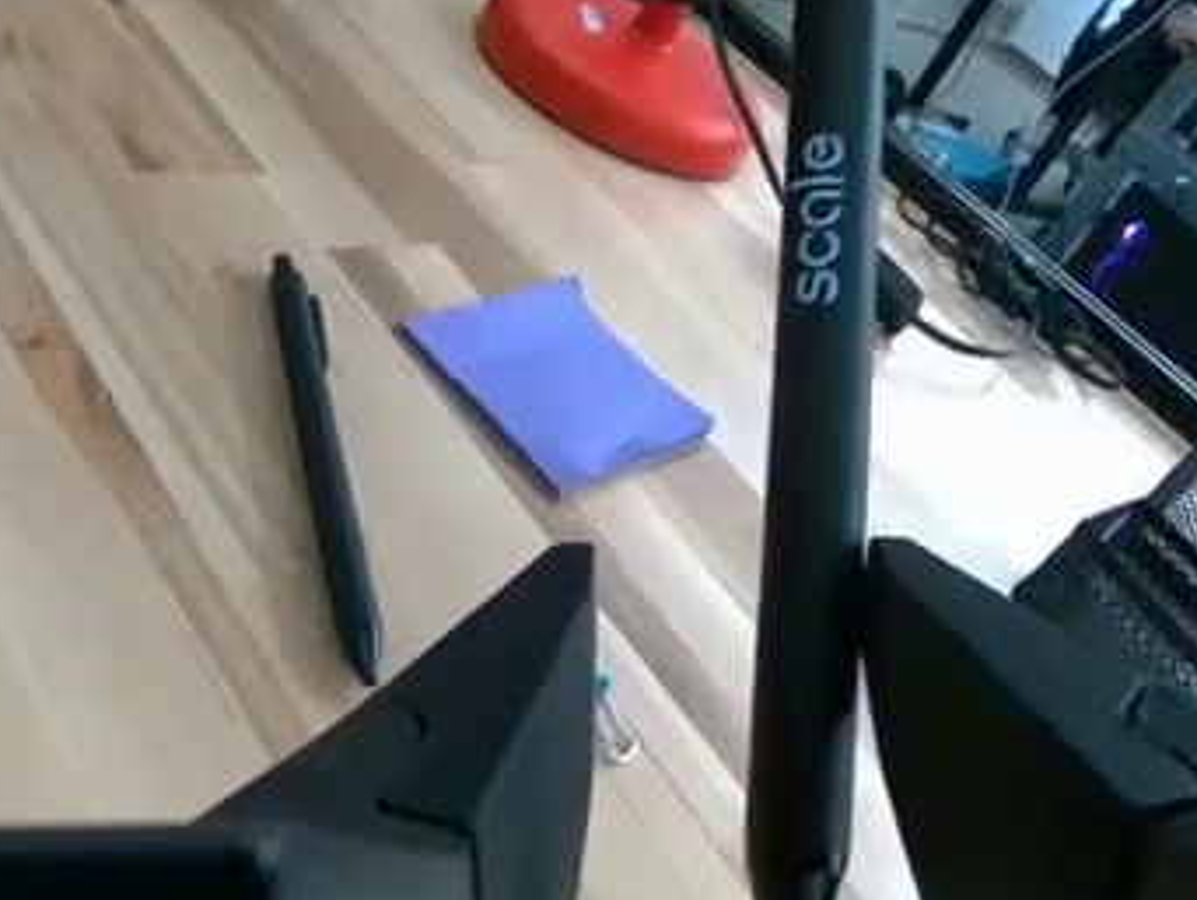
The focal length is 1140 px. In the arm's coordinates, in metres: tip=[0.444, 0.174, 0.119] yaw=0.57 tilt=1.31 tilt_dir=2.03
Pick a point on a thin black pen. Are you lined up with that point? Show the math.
Thin black pen: pixel (810, 358)
Where the gripper would land if it went straight down: (749, 589)
Error right in the image ≈ -0.003 m
Error up in the image ≈ 0.010 m
Image right, in the arm's axes = (cos(yaw), sin(yaw)) = (cos(0.57), sin(0.57)) = (0.842, 0.540)
Image up, in the arm's axes = (-sin(yaw), cos(yaw)) = (-0.540, 0.842)
Move = error right × image right + error up × image up = -0.003 × (0.842, 0.540) + 0.010 × (-0.540, 0.842) = (-0.008, 0.007) m
Goal = tip + move = (0.444, 0.174) + (-0.008, 0.007) = (0.436, 0.181) m
Distance to move = √((-0.008)² + 0.007²) = 0.011 m
Lined up (within 0.02 m)? 0.011 < 0.02, so yes
